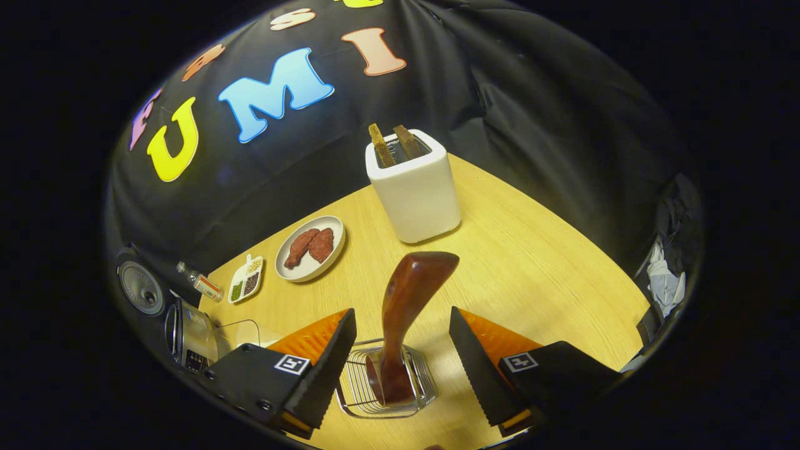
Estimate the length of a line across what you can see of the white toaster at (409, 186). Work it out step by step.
True span ≈ 11.4 cm
Edges: (379, 197), (450, 173)
Apparent span = √((450 - 379)² + (197 - 173)²) = 75 px
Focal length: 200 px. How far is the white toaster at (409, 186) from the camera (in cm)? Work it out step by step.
Depth = focal length · true span / apparent span = 200 · 11.4 / 75 = 30.4 cm
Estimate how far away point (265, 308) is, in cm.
36.0
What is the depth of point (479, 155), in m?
0.743
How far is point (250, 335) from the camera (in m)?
0.302
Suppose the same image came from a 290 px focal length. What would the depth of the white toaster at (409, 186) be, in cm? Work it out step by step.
Depth = focal length · true span / apparent span = 290 · 11.4 / 75 = 44.1 cm
